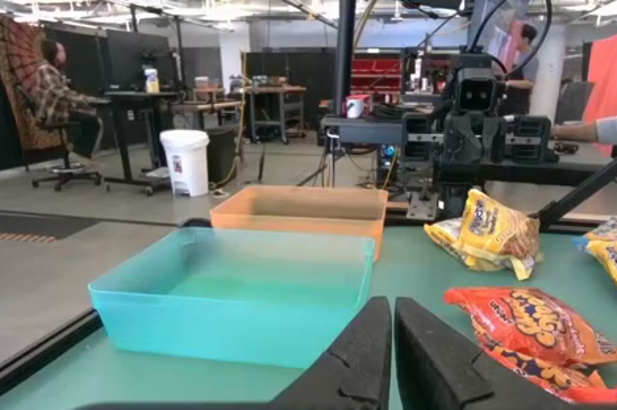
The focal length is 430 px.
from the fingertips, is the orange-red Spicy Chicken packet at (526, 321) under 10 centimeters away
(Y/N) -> N
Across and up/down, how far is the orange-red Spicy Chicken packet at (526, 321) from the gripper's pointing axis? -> 14.2 centimeters right; 13.9 centimeters down
